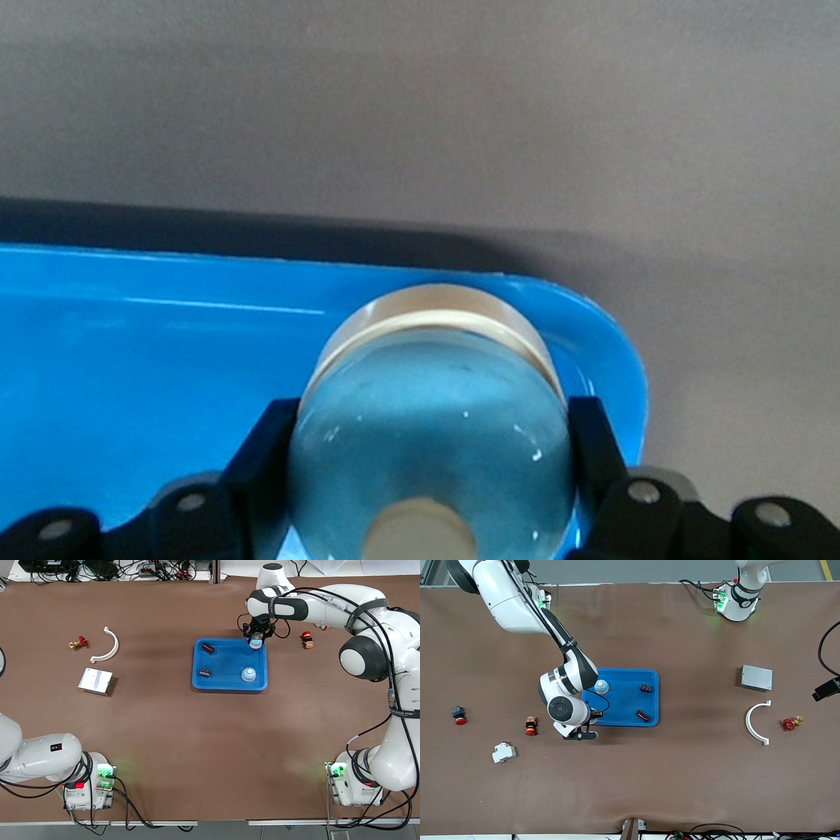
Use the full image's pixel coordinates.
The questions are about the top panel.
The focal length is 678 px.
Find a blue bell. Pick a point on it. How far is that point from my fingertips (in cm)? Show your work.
Where the fingertips would meet: pixel (434, 426), depth ≈ 16.4 cm
Blue bell: pixel (430, 442), depth ≈ 12.0 cm
Ahead = object depth − fingertip depth = 12.0 − 16.4 = -4.4 cm
Right of the fingertips ≈ 0.2 cm
Down from the fingertips ≈ -1.3 cm
Distance = √(ahead² + right² + down²) = √((-4.4)² + 0.2² + (-1.3)²) = 4.6 cm
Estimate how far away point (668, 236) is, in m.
0.184
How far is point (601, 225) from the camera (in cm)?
18.4
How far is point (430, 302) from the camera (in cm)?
14.3
